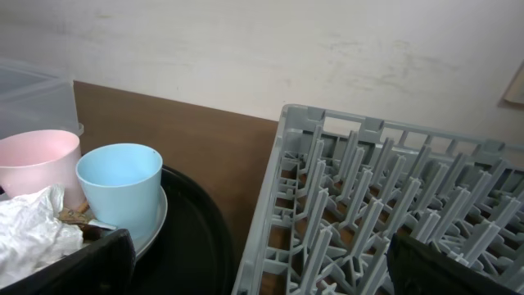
1. Turning the picture 90 degrees anticlockwise into portrait, which half would hold the light-blue cup seen at (119, 169), the top or bottom? Return JSON.
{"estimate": "bottom"}
2. Which side of the light-blue cup seen at (119, 169) do I put my fingers on to slide it farther from the gripper, right or left, in the camera view? Return JSON.
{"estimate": "right"}
